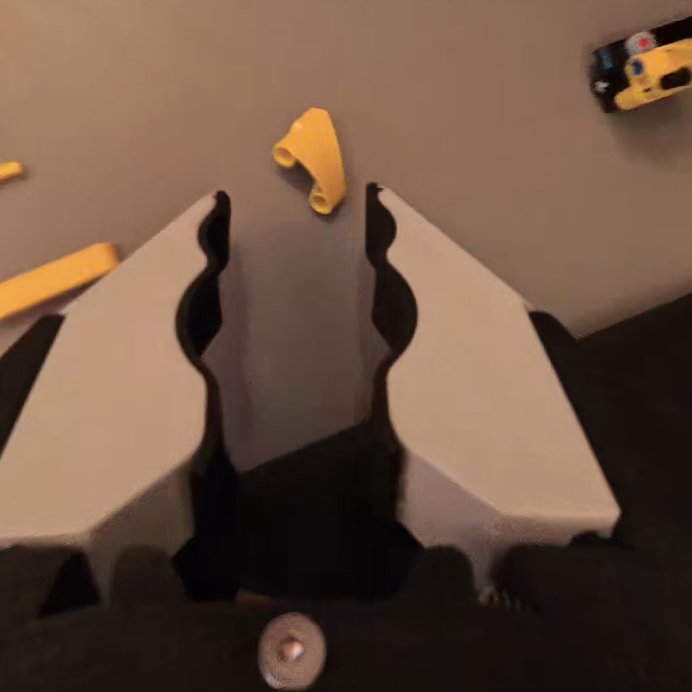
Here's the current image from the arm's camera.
Calculate the distance from the point at 43,214 to the point at 119,19. (Unit: millimetres)
=> 61
The point at 214,39: less than 200 millimeters from camera? (yes/no)
=> Yes
How far is the point at 43,214 from me, looking through this camera? (Unit: millimetres)
=> 150
Tell me the distance from the camera to the point at 447,470. (Unit: millimetres)
=> 74
Depth estimate for the point at 316,444, please. (Unit: millimetres)
=> 175
